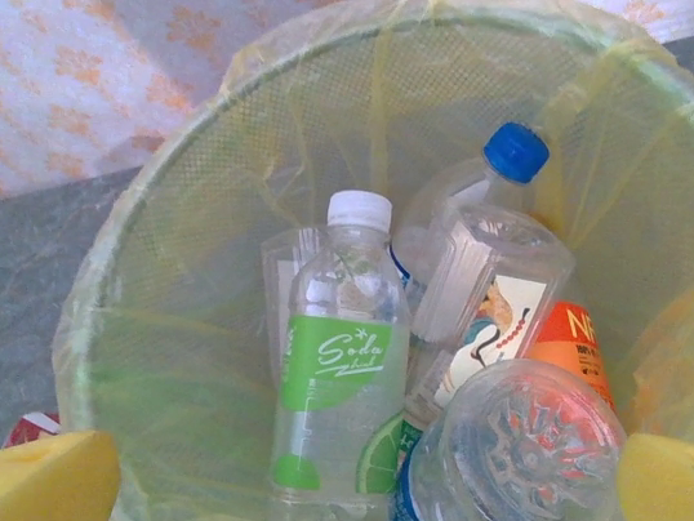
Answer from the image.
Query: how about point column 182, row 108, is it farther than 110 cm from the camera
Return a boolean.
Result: false
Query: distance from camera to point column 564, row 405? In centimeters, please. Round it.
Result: 17 cm
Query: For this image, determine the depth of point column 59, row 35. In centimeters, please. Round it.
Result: 52 cm
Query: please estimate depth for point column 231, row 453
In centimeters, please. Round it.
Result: 25 cm
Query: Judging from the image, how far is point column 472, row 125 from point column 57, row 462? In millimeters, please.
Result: 249 mm
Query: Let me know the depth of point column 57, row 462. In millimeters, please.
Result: 78 mm
